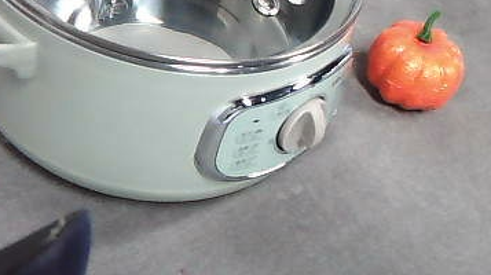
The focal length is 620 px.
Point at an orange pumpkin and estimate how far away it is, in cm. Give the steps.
Location: (417, 65)
Edges: (393, 25), (437, 108)
Apparent size = √((437 - 393)² + (108 - 25)²) = 94 px
Actual size ≈ 8.0 cm
Distance from the camera = focal length · actual size / apparent size = 620 · 8.0 / 94 = 52.8 cm
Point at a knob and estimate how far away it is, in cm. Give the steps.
Location: (303, 131)
Edges: (280, 146), (325, 112)
Apparent size = √((325 - 280)² + (146 - 112)²) = 56 px
Actual size ≈ 3.4 cm
Distance from the camera = focal length · actual size / apparent size = 620 · 3.4 / 56 = 37.6 cm
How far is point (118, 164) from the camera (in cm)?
35.6
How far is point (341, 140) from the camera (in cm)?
49.5
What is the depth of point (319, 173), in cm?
46.6
